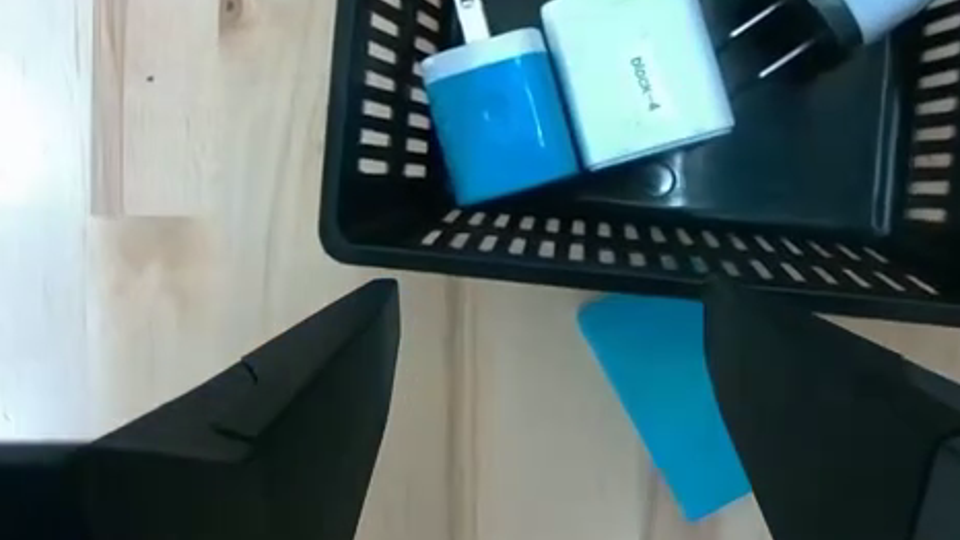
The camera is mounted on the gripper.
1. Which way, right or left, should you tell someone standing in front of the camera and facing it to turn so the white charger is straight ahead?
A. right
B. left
B
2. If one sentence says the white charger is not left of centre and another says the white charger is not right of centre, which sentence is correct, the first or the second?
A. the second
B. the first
B
